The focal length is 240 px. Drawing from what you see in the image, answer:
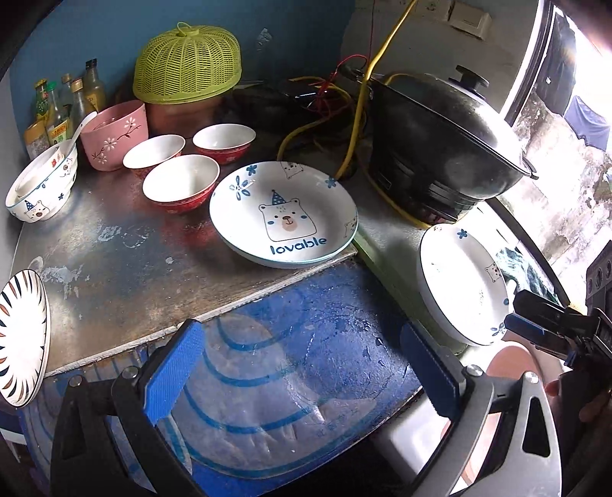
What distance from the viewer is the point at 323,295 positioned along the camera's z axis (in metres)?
0.269

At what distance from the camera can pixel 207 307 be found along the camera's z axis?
0.227 metres

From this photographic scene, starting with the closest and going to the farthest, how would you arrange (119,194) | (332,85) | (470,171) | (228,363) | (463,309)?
(228,363) → (470,171) → (463,309) → (119,194) → (332,85)

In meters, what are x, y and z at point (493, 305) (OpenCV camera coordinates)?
(0.284, 0.077, 0.264)

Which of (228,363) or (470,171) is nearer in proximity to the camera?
(228,363)

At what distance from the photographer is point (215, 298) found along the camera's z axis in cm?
23.5

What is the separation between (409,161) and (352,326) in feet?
0.755

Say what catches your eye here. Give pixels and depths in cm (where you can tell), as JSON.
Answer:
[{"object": "red bowls", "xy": [179, 183], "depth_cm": 30.5}, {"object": "wok lid", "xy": [468, 109], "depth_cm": 19.9}, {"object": "worktop", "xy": [114, 267], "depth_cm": 22.6}, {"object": "green cover", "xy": [187, 63]}, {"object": "bear plate", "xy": [283, 214], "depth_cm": 31.1}]

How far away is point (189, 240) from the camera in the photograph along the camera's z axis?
271 mm

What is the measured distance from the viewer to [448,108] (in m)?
0.207

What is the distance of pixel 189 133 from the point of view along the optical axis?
414 mm

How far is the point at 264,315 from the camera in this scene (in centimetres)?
24.1

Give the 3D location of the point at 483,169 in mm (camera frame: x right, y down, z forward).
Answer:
(217, -104, 213)

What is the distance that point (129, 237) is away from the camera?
256mm

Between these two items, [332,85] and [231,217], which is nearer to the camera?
[231,217]

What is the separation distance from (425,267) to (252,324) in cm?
19.9

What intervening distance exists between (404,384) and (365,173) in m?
0.344

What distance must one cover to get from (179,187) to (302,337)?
0.891 ft
